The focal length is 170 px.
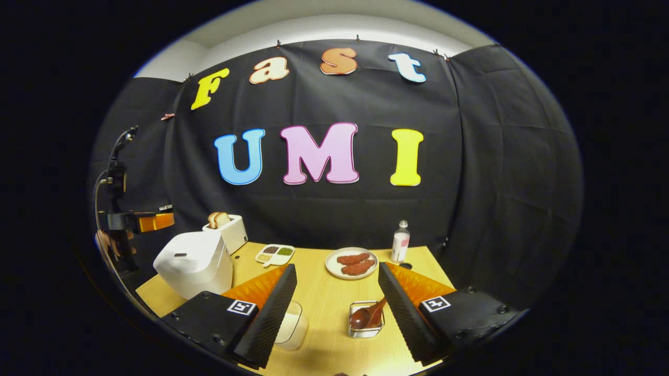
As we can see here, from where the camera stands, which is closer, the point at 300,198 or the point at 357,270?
the point at 357,270

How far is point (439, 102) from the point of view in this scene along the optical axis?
66.9cm

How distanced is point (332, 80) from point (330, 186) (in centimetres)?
61.4

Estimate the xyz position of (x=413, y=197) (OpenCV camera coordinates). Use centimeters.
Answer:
(38.7, 2.9, 76.4)

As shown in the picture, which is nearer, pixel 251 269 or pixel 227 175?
pixel 251 269

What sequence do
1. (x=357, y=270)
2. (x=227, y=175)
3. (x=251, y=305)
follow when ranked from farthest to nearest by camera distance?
(x=227, y=175) > (x=357, y=270) > (x=251, y=305)

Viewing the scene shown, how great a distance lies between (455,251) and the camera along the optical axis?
712 mm

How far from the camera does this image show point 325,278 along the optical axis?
0.511 m

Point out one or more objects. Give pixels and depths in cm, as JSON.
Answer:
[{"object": "table", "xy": [324, 308], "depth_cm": 36.2}]

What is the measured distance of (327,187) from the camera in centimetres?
76.2

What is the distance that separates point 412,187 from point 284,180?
61.5cm

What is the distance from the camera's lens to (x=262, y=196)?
77.5cm

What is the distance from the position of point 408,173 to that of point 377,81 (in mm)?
569

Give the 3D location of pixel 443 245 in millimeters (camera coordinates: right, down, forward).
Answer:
(655, 368, 806)

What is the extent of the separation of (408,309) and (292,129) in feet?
2.607

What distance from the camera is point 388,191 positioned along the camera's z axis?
2.497ft

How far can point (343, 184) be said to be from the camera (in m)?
0.758

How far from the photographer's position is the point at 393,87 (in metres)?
0.666
